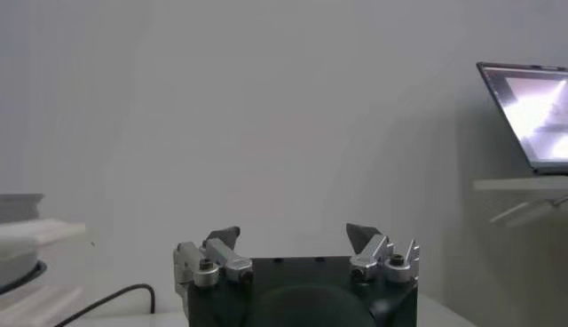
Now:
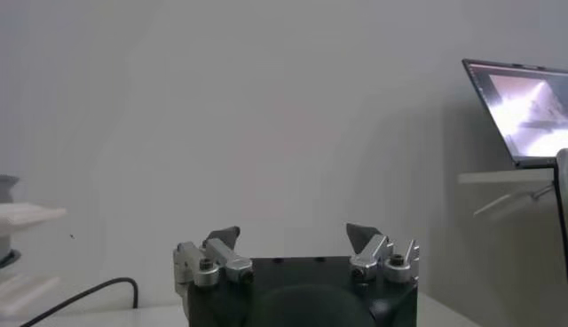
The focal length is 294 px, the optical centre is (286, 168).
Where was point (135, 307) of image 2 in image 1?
[152, 312]
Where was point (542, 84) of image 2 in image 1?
[563, 86]
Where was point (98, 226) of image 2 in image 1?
[116, 234]
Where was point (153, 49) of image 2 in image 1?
[167, 61]
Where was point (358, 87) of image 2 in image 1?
[369, 93]
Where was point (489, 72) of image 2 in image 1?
[505, 75]
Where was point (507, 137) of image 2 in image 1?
[524, 142]
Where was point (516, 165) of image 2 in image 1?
[535, 172]
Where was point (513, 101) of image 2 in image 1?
[531, 105]
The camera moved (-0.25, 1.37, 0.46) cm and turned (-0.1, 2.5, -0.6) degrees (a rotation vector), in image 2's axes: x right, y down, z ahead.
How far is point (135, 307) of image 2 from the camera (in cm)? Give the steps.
Same point in image 1: (152, 312)
Lens distortion: small
Corrected for the turn = (152, 312) rotated by (0.1, -2.5, 0.6) degrees = (135, 313)
Parallax in y = 313 - 307 = 6 px, too small to triangulate
Depth by eye ≈ 50.8 cm
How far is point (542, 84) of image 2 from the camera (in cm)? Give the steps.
Same point in image 1: (563, 86)
Lens distortion: small
Corrected for the turn = (563, 86) rotated by (0.1, -2.5, 0.6) degrees = (541, 91)
Parallax in y = 91 - 84 = 7 px, too small to triangulate
Depth by eye ≈ 63.0 cm
